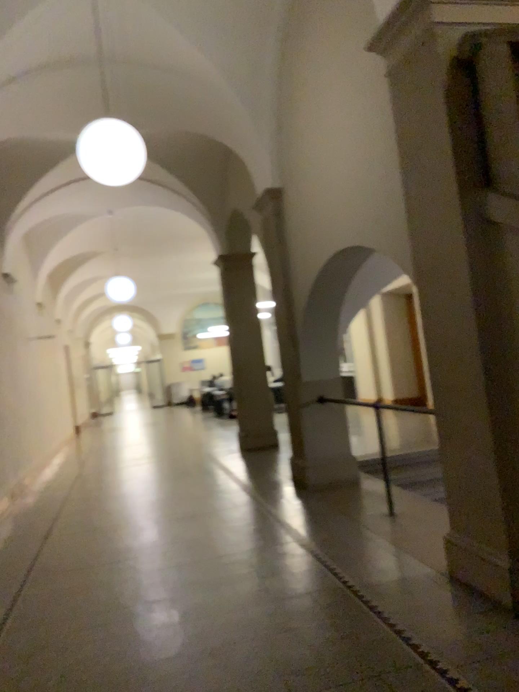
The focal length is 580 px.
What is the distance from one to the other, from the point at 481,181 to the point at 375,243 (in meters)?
1.42

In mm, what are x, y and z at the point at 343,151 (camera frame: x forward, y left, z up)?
(4746, -696, 1531)

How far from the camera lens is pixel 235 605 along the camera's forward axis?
11.2 feet

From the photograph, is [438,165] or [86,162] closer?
[438,165]

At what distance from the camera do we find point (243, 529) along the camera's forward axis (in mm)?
4910

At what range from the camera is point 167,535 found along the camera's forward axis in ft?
16.3

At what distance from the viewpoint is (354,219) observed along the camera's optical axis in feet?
15.4

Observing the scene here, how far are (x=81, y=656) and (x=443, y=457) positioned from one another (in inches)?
89.3

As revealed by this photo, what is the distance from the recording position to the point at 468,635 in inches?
109

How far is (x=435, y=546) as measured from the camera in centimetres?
405

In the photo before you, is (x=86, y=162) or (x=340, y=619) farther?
(x=86, y=162)

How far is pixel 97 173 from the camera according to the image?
4.43 meters

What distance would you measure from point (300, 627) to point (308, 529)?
1670mm

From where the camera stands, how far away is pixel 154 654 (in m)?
2.97

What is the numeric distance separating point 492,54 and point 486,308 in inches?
50.4

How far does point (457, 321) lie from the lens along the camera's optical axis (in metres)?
3.16

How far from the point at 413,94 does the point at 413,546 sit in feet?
9.77

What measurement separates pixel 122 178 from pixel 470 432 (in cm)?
316

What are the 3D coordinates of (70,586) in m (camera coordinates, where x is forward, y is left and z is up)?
(4.04, 1.31, -1.73)

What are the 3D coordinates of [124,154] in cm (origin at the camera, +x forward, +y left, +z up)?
(445, 103, 141)
